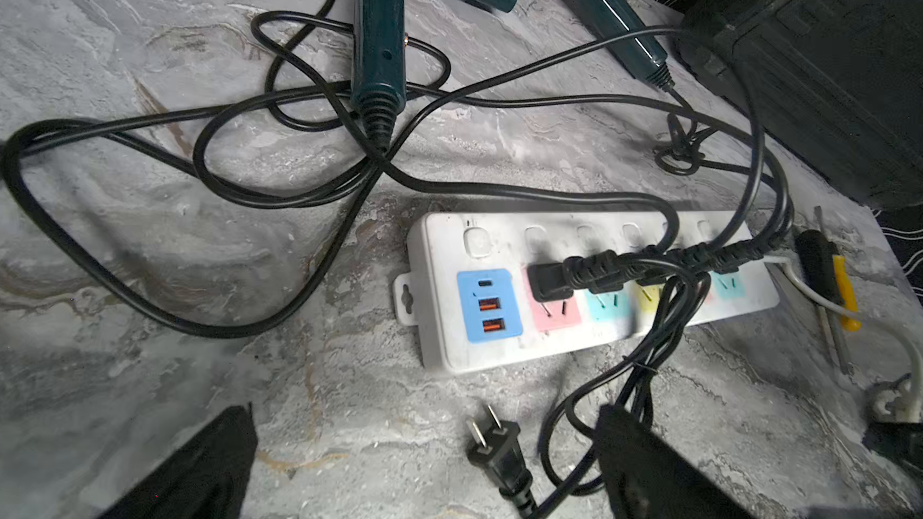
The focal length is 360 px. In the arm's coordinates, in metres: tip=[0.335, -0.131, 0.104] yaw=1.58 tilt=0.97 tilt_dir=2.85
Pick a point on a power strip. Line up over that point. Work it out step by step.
Power strip: pixel (532, 342)
Going straight down, the gripper lands at: (350, 418)
Gap right in the image ~ 0.086 m
Gap up in the image ~ 0.032 m
Image right, in the arm's axes = (cos(yaw), sin(yaw)) = (cos(1.58), sin(1.58)) = (-0.009, 1.000)
Image up, in the arm's axes = (-sin(yaw), cos(yaw)) = (-1.000, -0.009)
Move = gap right * image right + gap up * image up = 0.086 * (-0.009, 1.000) + 0.032 * (-1.000, -0.009) = (-0.033, 0.086) m
Target = tip + move = (0.335, -0.131) + (-0.033, 0.086) = (0.302, -0.045) m
Length of the move = sqrt((-0.033)**2 + 0.086**2) = 0.092 m
Already lined up (within 0.02 m)? 0.092 >= 0.02, so no
